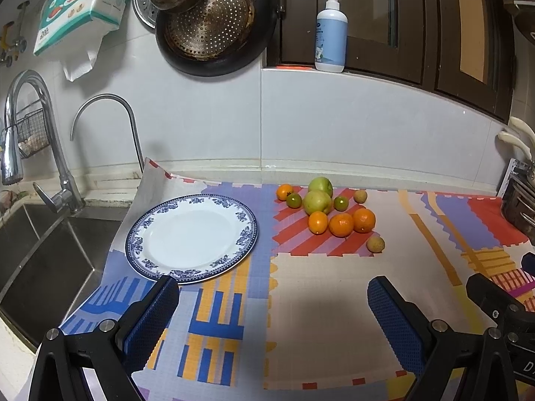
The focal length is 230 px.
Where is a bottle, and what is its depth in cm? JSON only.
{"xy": [332, 22], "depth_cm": 30.1}
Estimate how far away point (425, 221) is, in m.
0.396
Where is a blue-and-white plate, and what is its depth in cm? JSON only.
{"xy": [192, 239], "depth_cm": 35.0}
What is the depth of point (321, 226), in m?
0.356
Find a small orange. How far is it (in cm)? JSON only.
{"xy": [341, 223], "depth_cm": 34.7}
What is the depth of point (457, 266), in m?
0.290
